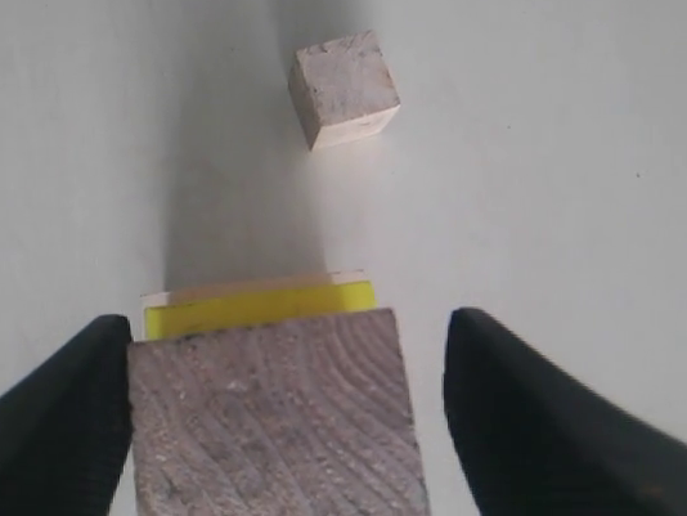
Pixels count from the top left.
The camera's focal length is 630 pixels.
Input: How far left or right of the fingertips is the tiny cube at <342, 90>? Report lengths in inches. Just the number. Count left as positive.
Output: -1.1
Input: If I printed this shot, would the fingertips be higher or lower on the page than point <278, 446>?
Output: higher
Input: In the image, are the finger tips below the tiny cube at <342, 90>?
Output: yes
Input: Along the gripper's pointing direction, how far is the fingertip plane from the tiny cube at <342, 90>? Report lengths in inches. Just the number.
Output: 7.2
